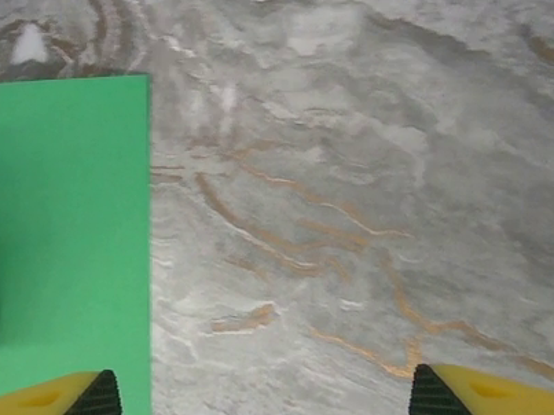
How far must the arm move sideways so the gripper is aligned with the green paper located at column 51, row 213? left 8.0 centimeters
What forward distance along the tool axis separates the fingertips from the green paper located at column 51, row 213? about 11.3 centimeters
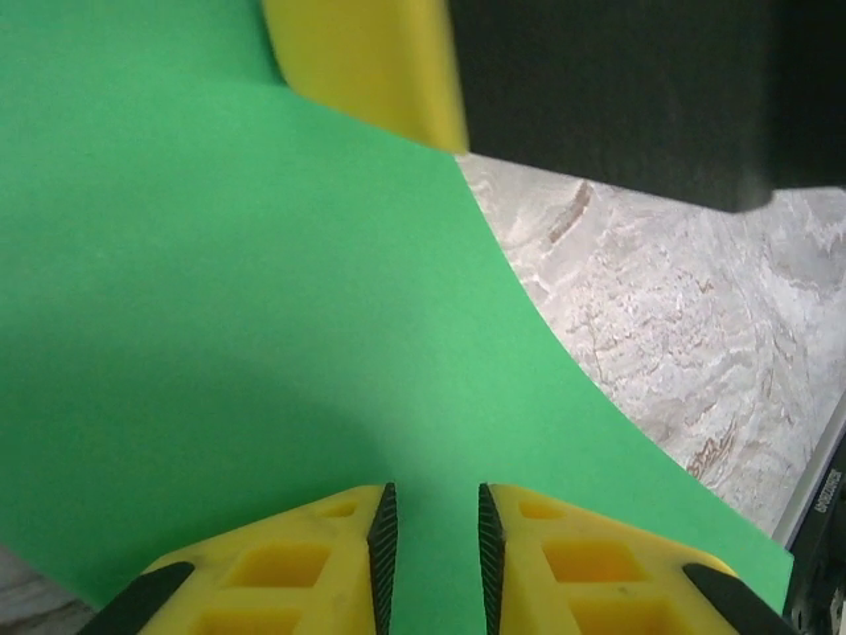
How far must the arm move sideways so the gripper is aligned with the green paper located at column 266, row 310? left 2.6 centimeters
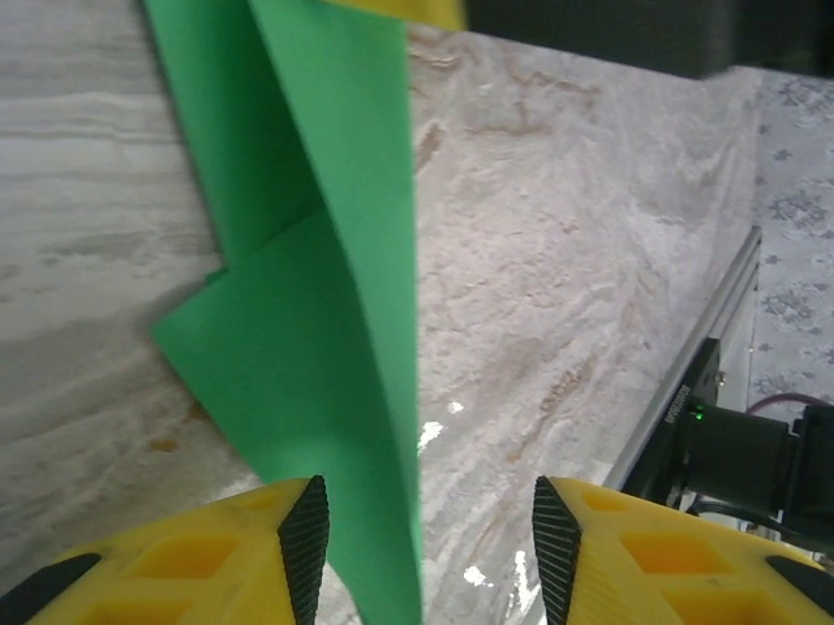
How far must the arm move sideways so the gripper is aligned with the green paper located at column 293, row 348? left 2.7 centimeters
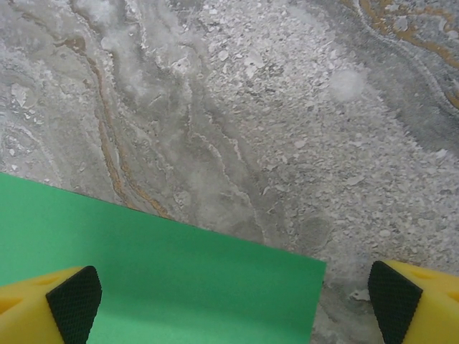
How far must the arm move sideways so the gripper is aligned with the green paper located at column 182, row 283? left 1.9 centimeters
